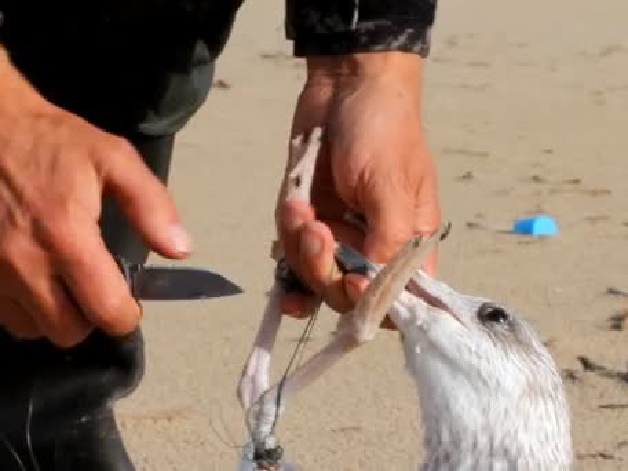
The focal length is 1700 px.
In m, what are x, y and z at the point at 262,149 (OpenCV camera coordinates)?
(-0.22, -0.37, 7.34)

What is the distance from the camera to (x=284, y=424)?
14.4 feet

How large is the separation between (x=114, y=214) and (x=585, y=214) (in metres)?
3.51

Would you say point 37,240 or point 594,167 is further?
point 594,167

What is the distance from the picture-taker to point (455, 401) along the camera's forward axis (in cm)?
265

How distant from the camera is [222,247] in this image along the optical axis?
19.3ft

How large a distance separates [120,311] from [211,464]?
212cm

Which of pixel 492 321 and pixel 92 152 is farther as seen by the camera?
pixel 492 321

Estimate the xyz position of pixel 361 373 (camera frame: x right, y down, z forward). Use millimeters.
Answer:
(133, 387, 4743)

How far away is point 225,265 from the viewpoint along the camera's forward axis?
567 centimetres

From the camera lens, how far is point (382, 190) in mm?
2659

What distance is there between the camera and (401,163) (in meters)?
2.70

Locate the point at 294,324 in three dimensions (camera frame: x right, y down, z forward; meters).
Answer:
(-0.06, 0.26, 5.02)

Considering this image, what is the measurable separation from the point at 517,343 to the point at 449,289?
0.16m

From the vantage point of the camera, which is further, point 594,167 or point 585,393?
point 594,167

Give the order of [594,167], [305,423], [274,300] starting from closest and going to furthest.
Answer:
[274,300]
[305,423]
[594,167]

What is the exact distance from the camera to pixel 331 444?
4.33m

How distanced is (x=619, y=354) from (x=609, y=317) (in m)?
0.34

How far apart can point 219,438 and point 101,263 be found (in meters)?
2.26

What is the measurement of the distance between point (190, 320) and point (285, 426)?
83 cm

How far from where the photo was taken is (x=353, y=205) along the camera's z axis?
8.95ft

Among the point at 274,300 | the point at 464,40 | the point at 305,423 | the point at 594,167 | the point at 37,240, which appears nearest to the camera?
the point at 37,240

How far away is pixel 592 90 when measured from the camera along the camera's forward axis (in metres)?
8.82
